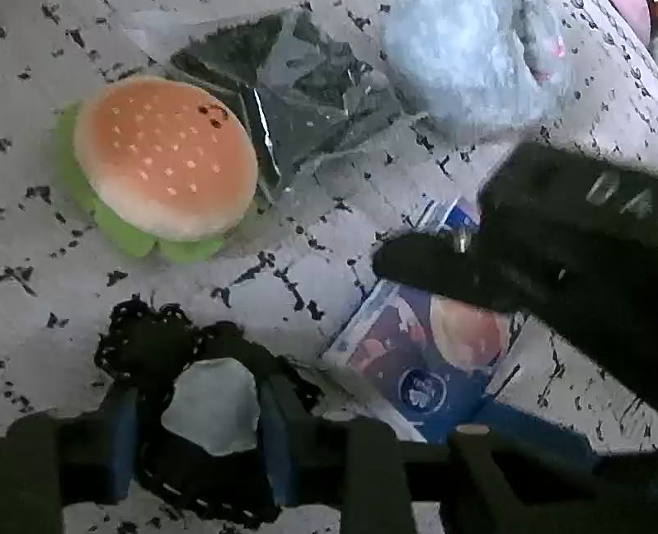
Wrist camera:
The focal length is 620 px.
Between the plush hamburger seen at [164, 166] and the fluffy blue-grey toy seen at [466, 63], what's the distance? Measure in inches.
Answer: 5.0 in
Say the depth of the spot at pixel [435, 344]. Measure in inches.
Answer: 7.2 in
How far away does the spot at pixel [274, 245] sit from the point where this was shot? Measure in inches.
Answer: 7.4 in
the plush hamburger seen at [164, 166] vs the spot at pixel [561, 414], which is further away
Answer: the spot at pixel [561, 414]
